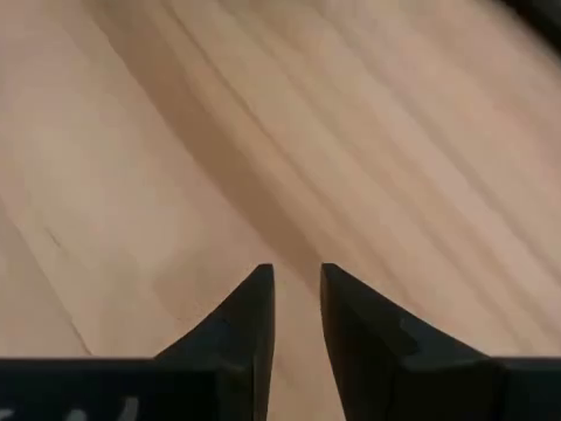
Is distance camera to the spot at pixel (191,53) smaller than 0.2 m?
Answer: No
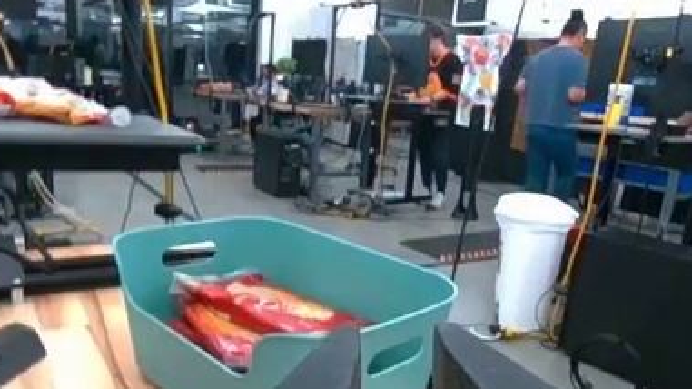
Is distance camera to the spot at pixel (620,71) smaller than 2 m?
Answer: No
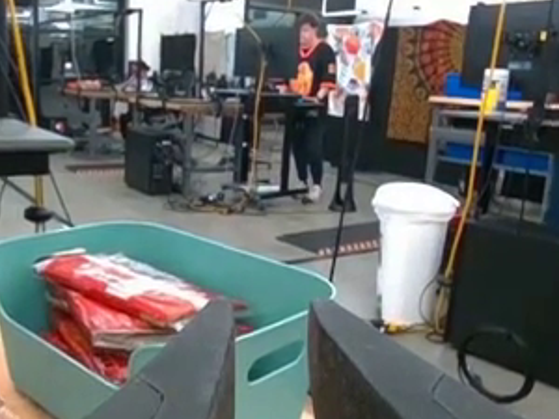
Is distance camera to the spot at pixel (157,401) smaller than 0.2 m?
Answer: Yes
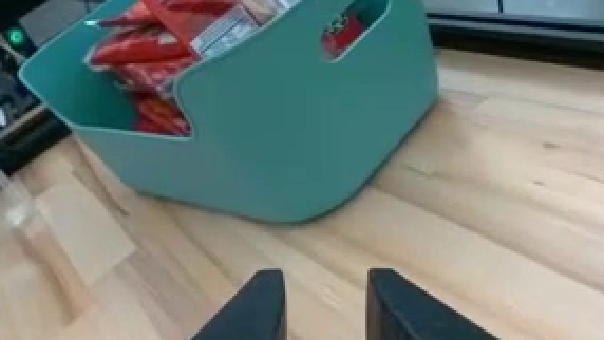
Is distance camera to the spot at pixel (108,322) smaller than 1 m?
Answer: Yes
